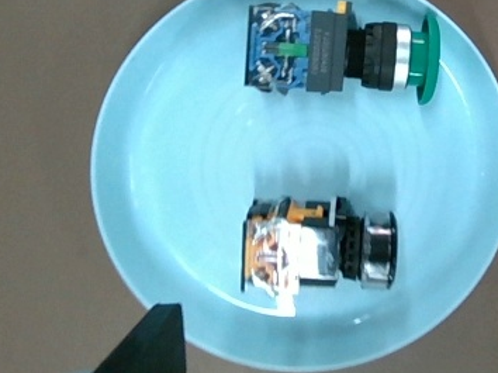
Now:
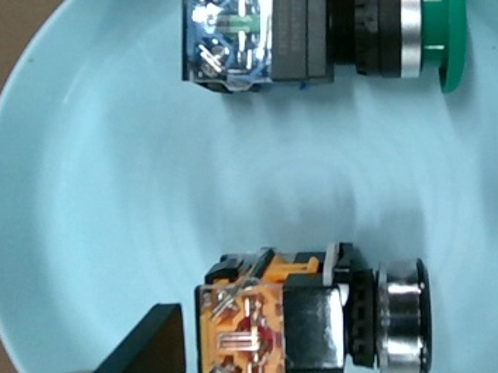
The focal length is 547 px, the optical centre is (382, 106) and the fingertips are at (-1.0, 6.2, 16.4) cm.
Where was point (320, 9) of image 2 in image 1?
[342, 45]
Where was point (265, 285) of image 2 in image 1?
[289, 223]
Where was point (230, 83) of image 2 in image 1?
[276, 89]
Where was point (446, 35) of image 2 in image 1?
[425, 68]
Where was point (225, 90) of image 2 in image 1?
[268, 91]
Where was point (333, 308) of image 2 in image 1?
[334, 241]
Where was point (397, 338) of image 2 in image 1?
[374, 263]
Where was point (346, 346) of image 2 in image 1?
[340, 266]
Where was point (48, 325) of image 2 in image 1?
[133, 242]
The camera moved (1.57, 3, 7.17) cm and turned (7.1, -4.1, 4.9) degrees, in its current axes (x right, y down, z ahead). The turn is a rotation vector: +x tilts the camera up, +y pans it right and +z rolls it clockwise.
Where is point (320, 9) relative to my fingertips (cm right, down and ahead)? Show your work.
Match in image 1: (342, 45)
Lens distortion: small
Without the rotation = (342, 45) rotated by (-7.1, 4.1, -4.9) degrees = (379, 115)
Disparity in y = 115 - 9 = 106 px
Pixels from centre = 115 - 106 = 9 px
Depth = (focal length * move down - pixels from centre * move ahead) / disparity = (547 * 3 - 9 * 7.17) / 106 = (1641 - 64.53) / 106 = 1576.47 / 106 = 14.9 cm
Right of the camera = (x - centre x) * depth / focal length = (320 - 382) * 14.9 / 547 = -1.7 cm
Down from the camera = (y - centre y) * depth / focal length = (9 - 106) * 14.9 / 547 = -2.6 cm
From the fingertips = (right, down, depth) - fingertips = (-1.7, -2.6, 14.9) - (-1.0, 6.2, 16.4) = (-0.7, -8.8, -1.5) cm
Between the fingers? no
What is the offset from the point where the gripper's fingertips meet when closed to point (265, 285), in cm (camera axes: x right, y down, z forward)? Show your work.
Match in image 1: (289, 223)
Lens distortion: small
Without the rotation = (289, 223) rotated by (-7.1, 4.1, -4.9) degrees = (340, 301)
Disparity in x = 340 - 265 = 75 px
Pixels from centre = 340 - 382 = -42 px
Depth = (focal length * move right - pixels from centre * move ahead) / disparity = (547 * 1.57 - (-42) * 7.17) / 75 = (858.79 - (-301.14)) / 75 = 1159.93 / 75 = 15.5 cm
Right of the camera = (x - centre x) * depth / focal length = (265 - 382) * 15.5 / 547 = -3.3 cm
Down from the camera = (y - centre y) * depth / focal length = (285 - 106) * 15.5 / 547 = 5.1 cm
From the fingertips = (right, down, depth) - fingertips = (-3.3, 5.1, 15.5) - (-1.0, 6.2, 16.4) = (-2.3, -1.1, -0.9) cm
Between the fingers? maybe
